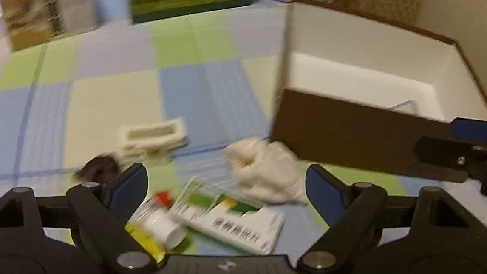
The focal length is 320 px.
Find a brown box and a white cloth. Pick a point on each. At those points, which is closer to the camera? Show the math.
Brown box: pixel (364, 85), depth ≈ 53.9 cm
White cloth: pixel (267, 173), depth ≈ 33.3 cm
Compare the depths: 33.3 < 53.9
Closer: white cloth
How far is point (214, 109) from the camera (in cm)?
46.4
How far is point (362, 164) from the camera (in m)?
0.395
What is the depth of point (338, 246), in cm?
6.4
